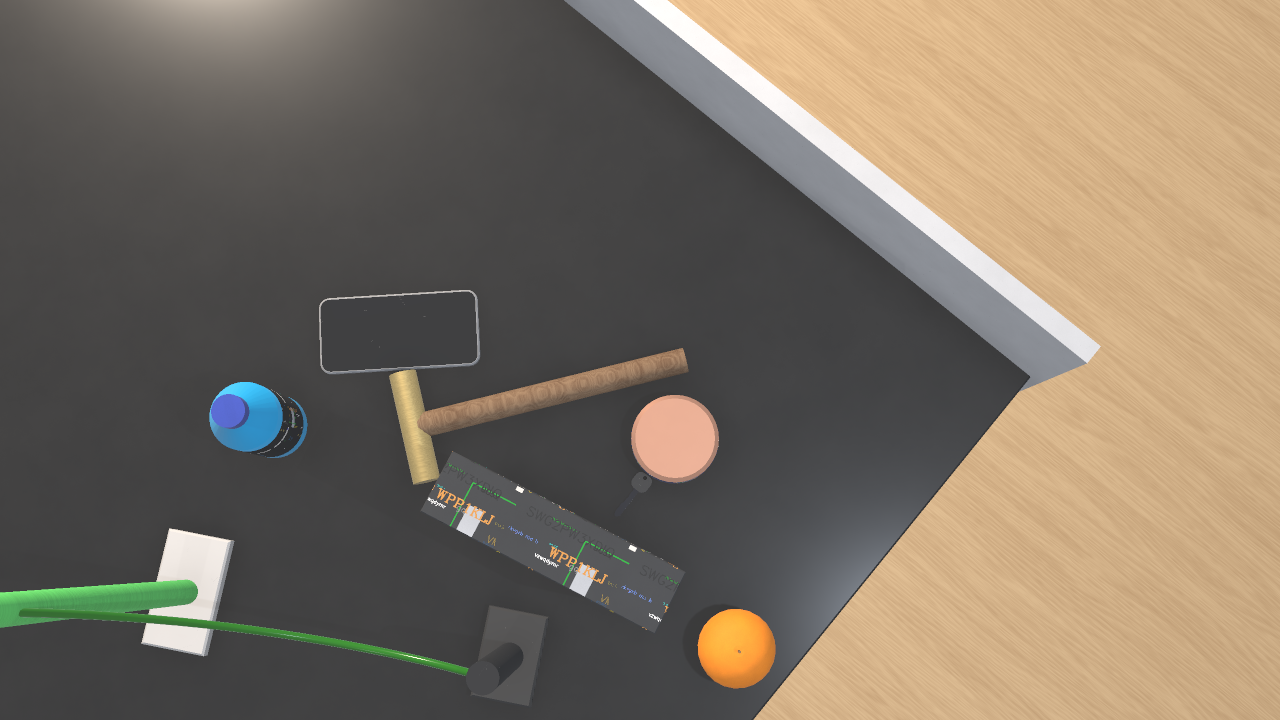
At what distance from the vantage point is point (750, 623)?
122.7 centimetres

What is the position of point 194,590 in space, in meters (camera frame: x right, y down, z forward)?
(-0.428, 0.221, 1.266)

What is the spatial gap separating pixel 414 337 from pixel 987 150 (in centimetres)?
121.8

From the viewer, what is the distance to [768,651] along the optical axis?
1224mm

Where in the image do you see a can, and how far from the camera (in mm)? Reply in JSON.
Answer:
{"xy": [674, 439], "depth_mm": 1274}

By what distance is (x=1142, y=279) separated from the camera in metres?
2.146

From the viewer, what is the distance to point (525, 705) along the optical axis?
1259 mm

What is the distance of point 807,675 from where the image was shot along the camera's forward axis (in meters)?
2.060

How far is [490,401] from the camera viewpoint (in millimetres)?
1291

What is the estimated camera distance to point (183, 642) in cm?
126.9

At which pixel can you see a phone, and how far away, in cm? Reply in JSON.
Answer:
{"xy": [399, 332], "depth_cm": 131.7}

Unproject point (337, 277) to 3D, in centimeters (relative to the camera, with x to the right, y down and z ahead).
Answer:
(-30.6, -8.3, 133.4)

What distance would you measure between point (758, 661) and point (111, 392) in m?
0.691

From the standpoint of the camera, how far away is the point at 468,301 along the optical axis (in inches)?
52.01

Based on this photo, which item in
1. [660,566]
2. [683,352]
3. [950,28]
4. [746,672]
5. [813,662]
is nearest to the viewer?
[660,566]

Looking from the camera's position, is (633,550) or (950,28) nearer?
(633,550)

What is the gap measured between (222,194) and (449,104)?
249 mm

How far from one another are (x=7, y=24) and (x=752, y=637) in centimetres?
98.6

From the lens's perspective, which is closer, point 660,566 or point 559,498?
point 660,566
